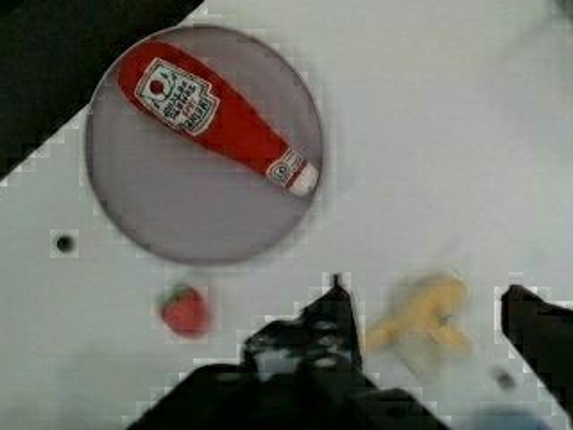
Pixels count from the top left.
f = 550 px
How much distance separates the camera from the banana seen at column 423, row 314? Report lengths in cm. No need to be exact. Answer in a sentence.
The distance between the lens and the banana seen at column 423, row 314 is 57cm.
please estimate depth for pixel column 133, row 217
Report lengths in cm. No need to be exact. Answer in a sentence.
Seen from the camera, pixel column 133, row 217 lies at a depth of 56cm.
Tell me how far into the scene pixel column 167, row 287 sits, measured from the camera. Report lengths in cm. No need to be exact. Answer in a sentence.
In camera coordinates, pixel column 167, row 287 has a depth of 57cm.
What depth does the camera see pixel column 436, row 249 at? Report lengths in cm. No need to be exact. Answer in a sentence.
From the viewpoint of this photo, pixel column 436, row 249 is 57cm away.
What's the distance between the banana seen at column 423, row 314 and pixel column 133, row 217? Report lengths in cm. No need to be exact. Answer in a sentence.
The straight-line distance between the banana seen at column 423, row 314 and pixel column 133, row 217 is 31cm.
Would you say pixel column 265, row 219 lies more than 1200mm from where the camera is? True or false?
False
